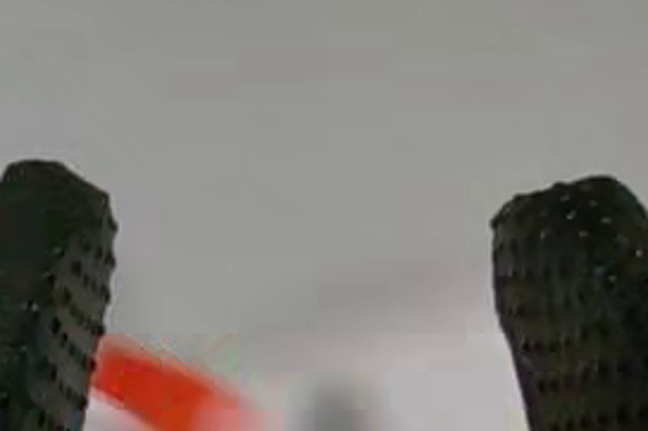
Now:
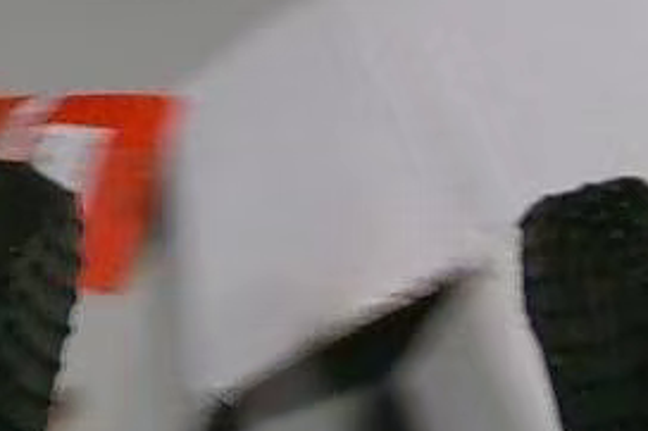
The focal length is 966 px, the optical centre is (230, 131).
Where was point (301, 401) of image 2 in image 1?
out of view
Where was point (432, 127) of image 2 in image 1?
out of view
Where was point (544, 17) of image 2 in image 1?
out of view
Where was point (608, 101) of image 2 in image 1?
out of view
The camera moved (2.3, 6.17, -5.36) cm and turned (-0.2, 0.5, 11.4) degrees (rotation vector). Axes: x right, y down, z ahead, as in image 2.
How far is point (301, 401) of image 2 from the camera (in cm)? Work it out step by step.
In image 1: out of view, so can't triangulate
Estimated depth ≈ 18.7 cm
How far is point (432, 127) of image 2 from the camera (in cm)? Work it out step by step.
In image 1: out of view, so can't triangulate
Estimated depth ≈ 17.7 cm
